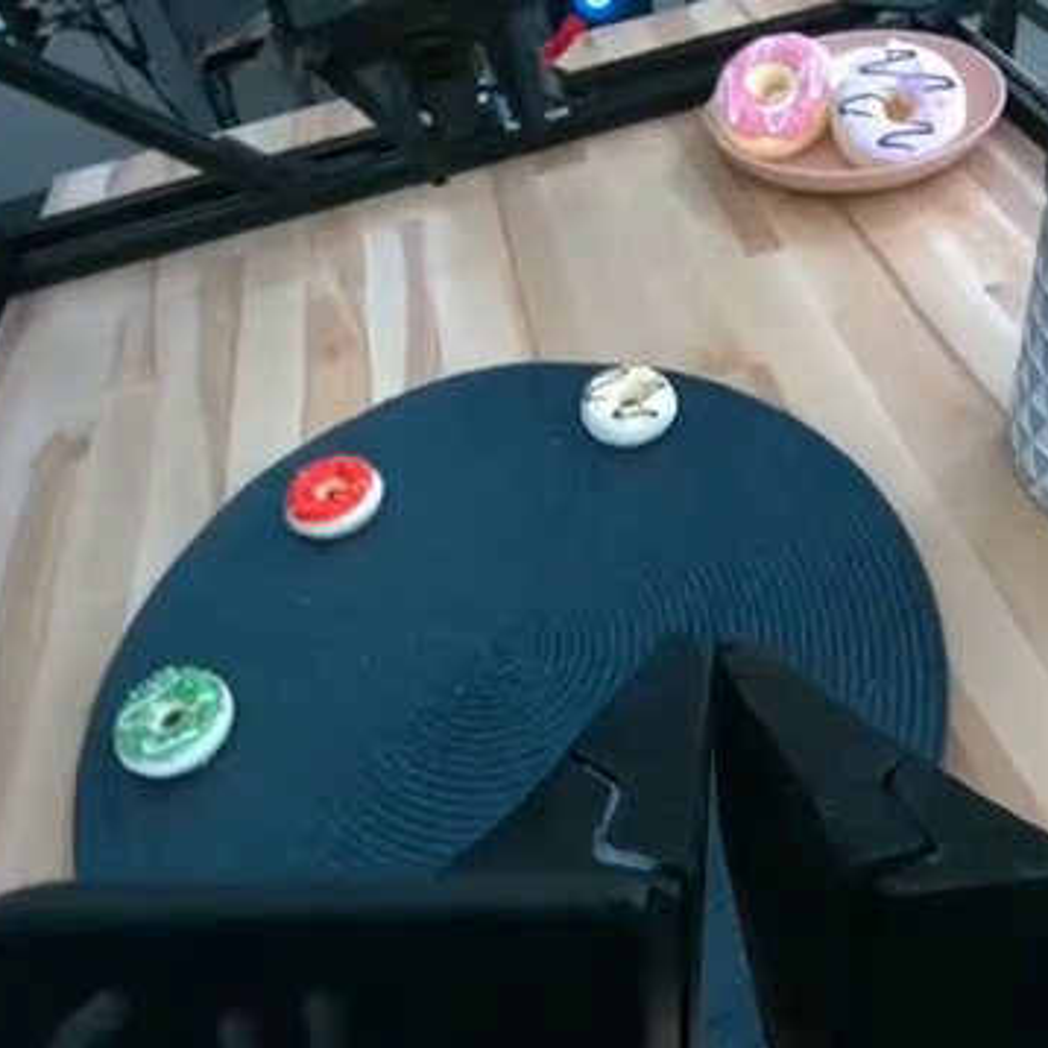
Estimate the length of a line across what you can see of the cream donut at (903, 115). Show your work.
Real size: about 8.2 cm
Opposite edges: (832, 103), (964, 103)
Size in pixels = 964 - 832 = 132 px
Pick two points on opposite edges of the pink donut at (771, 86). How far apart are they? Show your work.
Real size: about 7.4 cm
Opposite edges: (715, 93), (827, 98)
Size in pixels = sqrt((827 - 715)^2 + (98 - 93)^2) = 112 px
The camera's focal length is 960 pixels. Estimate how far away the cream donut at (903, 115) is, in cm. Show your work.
Distance = focal length * real size / size in pixels = 960 * 8.2 / 132 = 59.6 cm
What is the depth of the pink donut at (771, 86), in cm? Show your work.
Distance = focal length * real size / size in pixels = 960 * 7.4 / 112 = 63.4 cm
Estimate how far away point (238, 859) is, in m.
0.375
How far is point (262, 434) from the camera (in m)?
0.551
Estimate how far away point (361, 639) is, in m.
0.436
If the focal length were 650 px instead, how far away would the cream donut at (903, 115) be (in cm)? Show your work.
Distance = focal length * real size / size in pixels = 650 * 8.2 / 132 = 40.4 cm
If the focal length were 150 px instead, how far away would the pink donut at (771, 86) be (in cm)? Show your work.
Distance = focal length * real size / size in pixels = 150 * 7.4 / 112 = 9.9 cm
